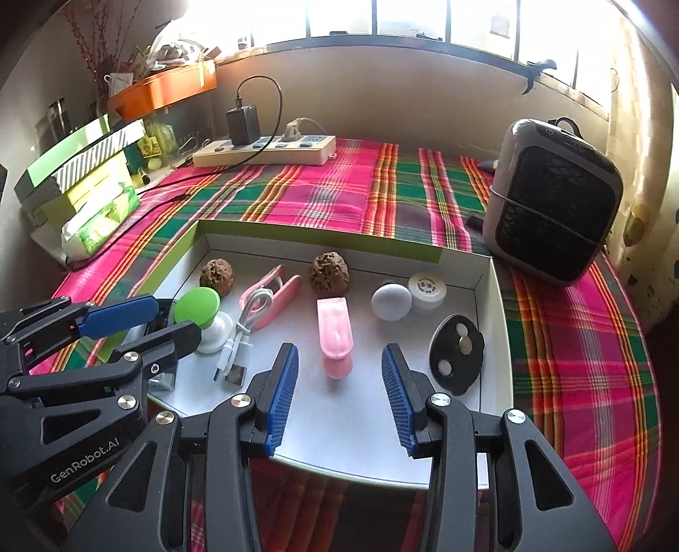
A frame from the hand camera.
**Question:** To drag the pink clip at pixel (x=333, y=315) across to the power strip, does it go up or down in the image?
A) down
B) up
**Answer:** B

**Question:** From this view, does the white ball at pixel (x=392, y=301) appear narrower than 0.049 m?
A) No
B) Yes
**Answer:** B

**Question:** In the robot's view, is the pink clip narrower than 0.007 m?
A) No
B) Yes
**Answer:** A

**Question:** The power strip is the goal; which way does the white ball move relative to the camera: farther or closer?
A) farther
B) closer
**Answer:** A

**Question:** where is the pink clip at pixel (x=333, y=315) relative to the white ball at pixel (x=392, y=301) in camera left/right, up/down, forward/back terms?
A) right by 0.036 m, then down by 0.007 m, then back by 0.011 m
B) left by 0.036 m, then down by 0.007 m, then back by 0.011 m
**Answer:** B

